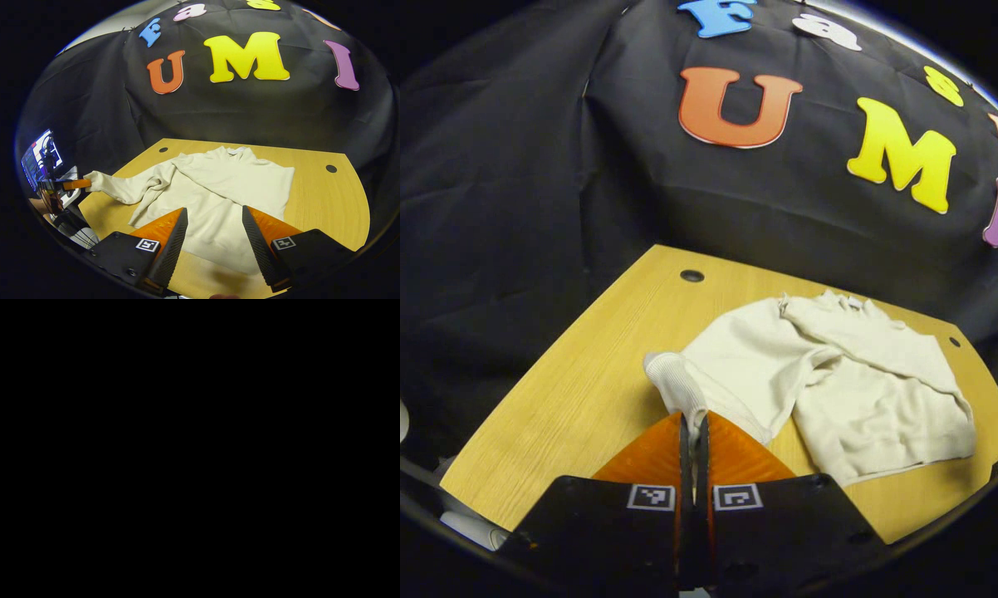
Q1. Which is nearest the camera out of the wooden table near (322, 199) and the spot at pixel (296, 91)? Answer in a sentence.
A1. In this photo, of the wooden table near (322, 199) and the spot at pixel (296, 91), the one closer to the camera is the wooden table near (322, 199).

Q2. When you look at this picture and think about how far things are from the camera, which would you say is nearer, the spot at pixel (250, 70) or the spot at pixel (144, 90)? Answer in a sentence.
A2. Comparing how far the spot at pixel (250, 70) and the spot at pixel (144, 90) are from the camera, the nearer is the spot at pixel (250, 70).

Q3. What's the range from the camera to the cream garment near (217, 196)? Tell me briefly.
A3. The depth of the cream garment near (217, 196) is 40.0 cm.

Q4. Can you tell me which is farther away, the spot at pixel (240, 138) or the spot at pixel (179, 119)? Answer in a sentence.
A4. Comparing the spot at pixel (179, 119) and the spot at pixel (240, 138), the more distant object is the spot at pixel (179, 119).

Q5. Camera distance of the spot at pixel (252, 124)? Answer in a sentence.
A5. Seen from the camera, the spot at pixel (252, 124) lies at a depth of 60.6 cm.

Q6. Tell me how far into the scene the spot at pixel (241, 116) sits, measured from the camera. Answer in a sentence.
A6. The spot at pixel (241, 116) lies at roughly 60.9 cm from the camera.

